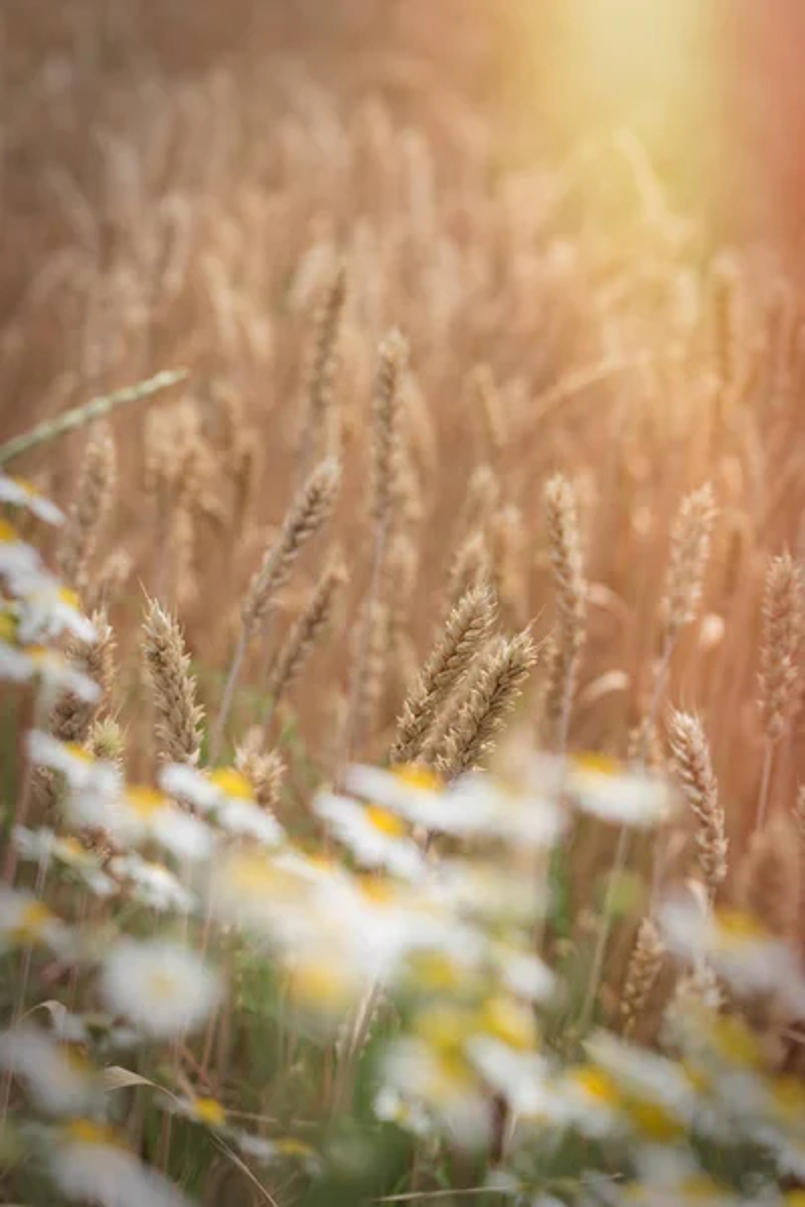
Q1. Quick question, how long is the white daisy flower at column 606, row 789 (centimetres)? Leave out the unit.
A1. 4.4

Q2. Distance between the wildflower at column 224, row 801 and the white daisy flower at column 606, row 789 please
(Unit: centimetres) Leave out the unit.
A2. 14.8

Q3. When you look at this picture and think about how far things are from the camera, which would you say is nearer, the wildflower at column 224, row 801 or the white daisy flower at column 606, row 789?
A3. wildflower

